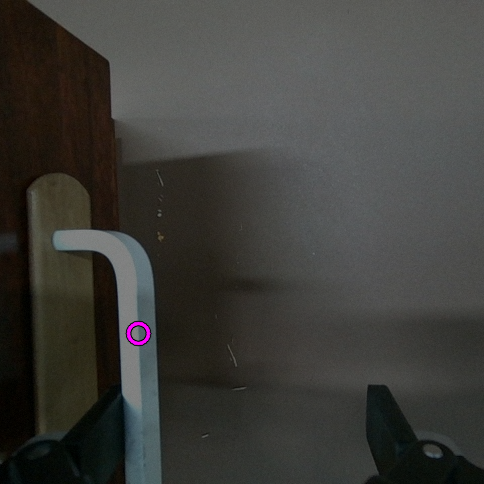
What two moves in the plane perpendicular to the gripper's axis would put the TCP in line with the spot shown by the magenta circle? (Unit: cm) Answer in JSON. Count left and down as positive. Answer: {"left_cm": 3.7, "down_cm": -3.5}
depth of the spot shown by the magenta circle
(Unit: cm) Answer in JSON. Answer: {"estimate_cm": 13.4}
